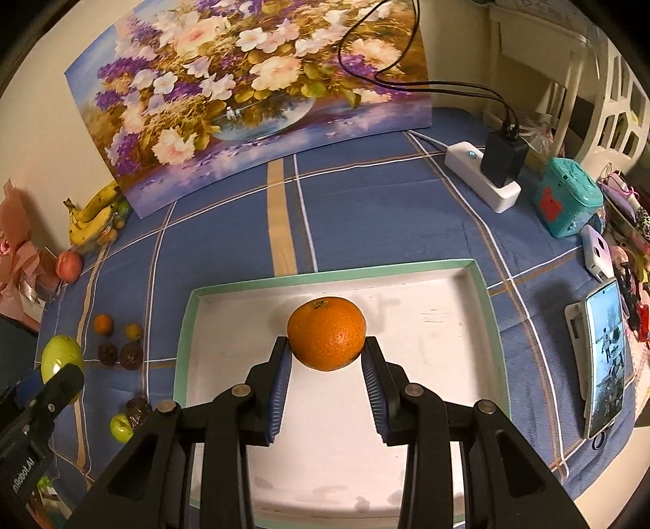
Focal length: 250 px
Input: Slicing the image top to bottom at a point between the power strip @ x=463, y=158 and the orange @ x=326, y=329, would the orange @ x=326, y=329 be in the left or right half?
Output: Left.
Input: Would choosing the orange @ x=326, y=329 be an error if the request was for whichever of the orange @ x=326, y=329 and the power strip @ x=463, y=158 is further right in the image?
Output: Yes.
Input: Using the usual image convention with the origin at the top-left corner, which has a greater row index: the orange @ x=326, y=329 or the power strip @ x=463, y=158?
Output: The orange.
